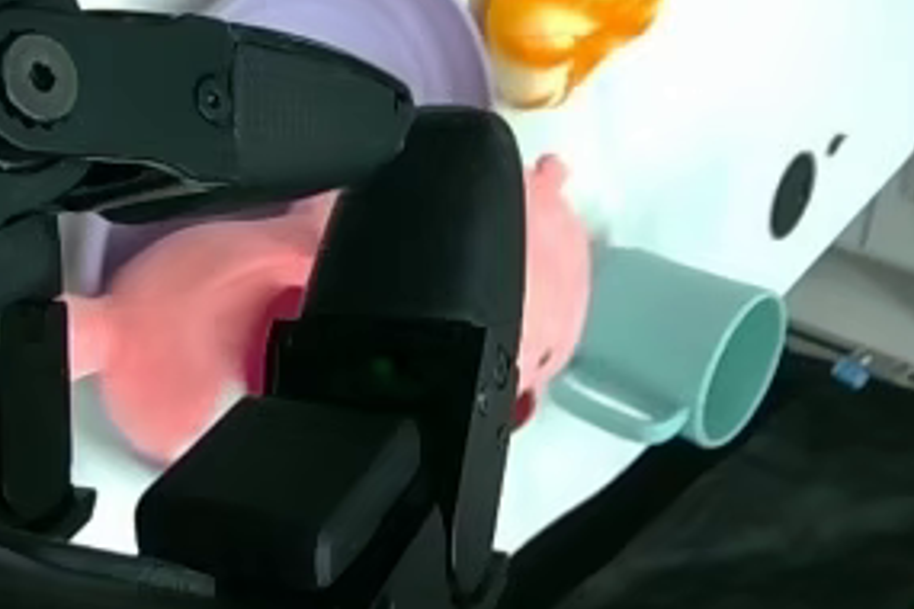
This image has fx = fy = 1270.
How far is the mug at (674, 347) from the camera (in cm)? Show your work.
Actual span ≈ 8.2 cm
Edges: (644, 440), (701, 269)
Span in the image = √((701 - 644)² + (440 - 269)²) = 180 px
Distance = focal length · actual span / span in the image = 1270 · 8.2 / 180 = 57.9 cm
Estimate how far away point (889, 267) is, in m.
2.207
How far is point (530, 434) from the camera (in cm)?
65.5
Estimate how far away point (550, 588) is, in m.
1.013
